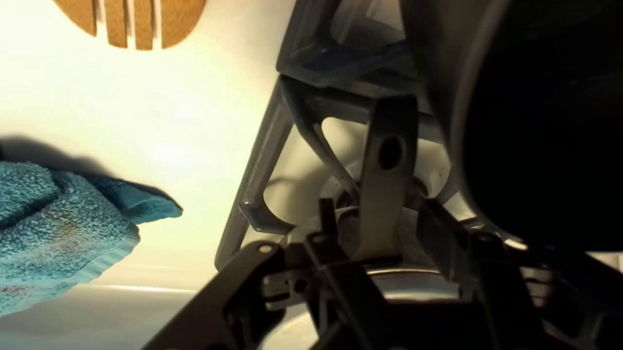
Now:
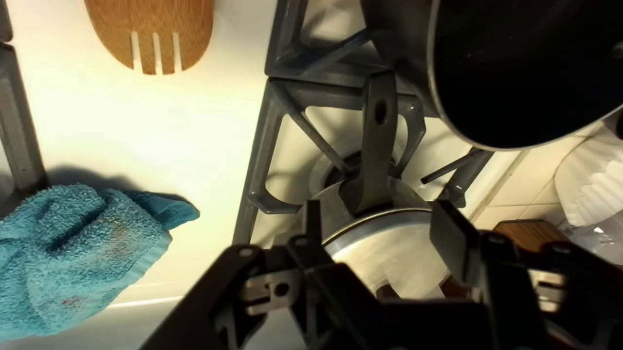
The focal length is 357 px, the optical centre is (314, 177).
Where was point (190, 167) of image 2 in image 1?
[173, 162]
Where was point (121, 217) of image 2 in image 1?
[72, 213]
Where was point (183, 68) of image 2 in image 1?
[163, 45]
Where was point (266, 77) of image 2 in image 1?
[278, 73]
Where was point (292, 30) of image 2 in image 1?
[318, 18]
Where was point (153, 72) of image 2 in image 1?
[122, 44]
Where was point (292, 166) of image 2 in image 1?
[302, 173]
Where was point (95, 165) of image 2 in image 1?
[57, 141]
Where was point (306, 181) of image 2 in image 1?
[317, 192]
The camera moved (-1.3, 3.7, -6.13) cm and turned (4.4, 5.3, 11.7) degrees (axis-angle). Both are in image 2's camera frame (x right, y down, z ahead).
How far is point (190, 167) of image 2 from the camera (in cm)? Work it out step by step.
Same point in image 1: (173, 162)
Lens distortion: small
With the camera's turn undone = (173, 162) rotated by (-4.4, -5.3, -11.7) degrees = (136, 223)
Disparity in y = 223 - 167 = 56 px
Pixels from centre = 223 - 177 = 46 px
Depth = (focal length * move down - pixels from centre * move ahead) / disparity = (357 * 3.7 - 46 * (-6.13)) / 56 = (1320.9 - (-281.98)) / 56 = 1602.88 / 56 = 28.6 cm
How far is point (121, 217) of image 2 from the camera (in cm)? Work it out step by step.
Same point in image 1: (72, 213)
Lens distortion: small
With the camera's turn undone = (72, 213) rotated by (-4.4, -5.3, -11.7) degrees = (33, 301)
Disparity in x = 33 - 121 = -88 px
Pixels from centre = 33 - 314 = -281 px
Depth = (focal length * move right - pixels from centre * move ahead) / disparity = (357 * (-1.3) - (-281) * (-6.13)) / (-88) = (-464.1 - 1722.53) / (-88) = -2186.63 / (-88) = 24.8 cm
